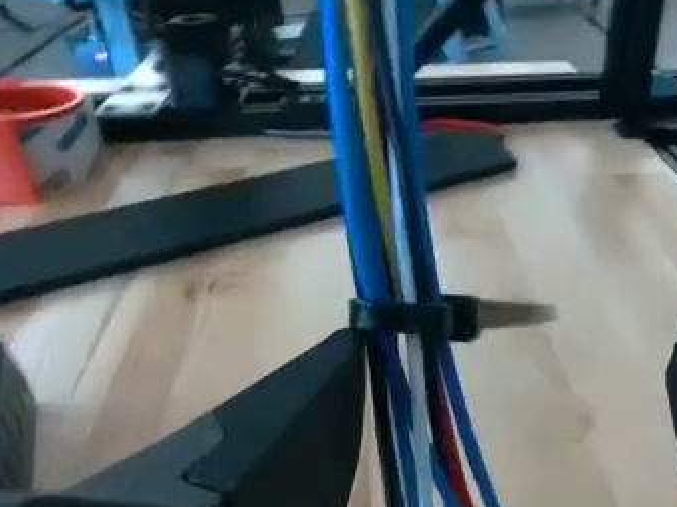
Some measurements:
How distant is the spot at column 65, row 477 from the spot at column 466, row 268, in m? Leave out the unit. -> 0.215
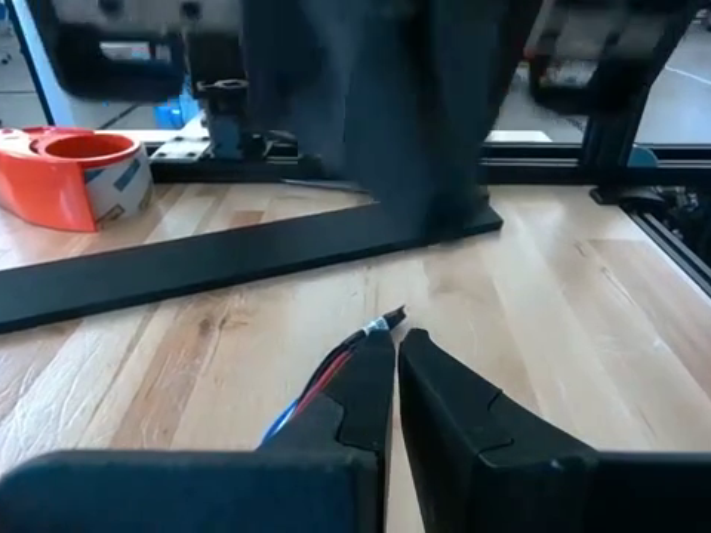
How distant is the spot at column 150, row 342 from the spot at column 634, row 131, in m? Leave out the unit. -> 0.435
